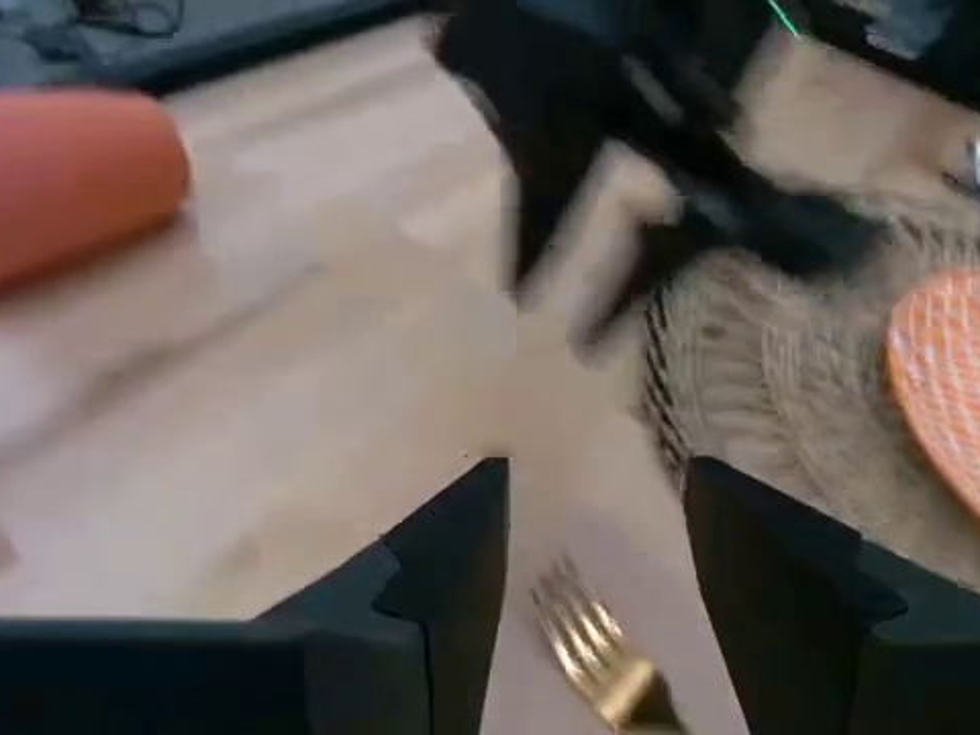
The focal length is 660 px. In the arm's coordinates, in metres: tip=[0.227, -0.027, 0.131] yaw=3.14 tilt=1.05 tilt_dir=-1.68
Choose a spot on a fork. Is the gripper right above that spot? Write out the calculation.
Fork: at (617, 676)
Spot straight below the gripper: (490, 707)
Offset right in the picture ≈ 0.044 m
Offset up in the picture ≈ 0.011 m
Picture right, in the arm's axes = (cos(yaw), sin(yaw)) = (cos(3.14), sin(3.14)) = (-1.000, 0.002)
Picture up, in the arm's axes = (-sin(yaw), cos(yaw)) = (-0.002, -1.000)
Move = offset right × picture right + offset up × picture up = 0.044 × (-1.000, 0.002) + 0.011 × (-0.002, -1.000) = (-0.044, -0.011) m
Goal = tip + move = (0.227, -0.027) + (-0.044, -0.011) = (0.183, -0.038) m
Length of the move = √((-0.044)² + (-0.011)²) = 0.045 m
Lined up (within 0.02 m)? 0.045 ≥ 0.02, so no
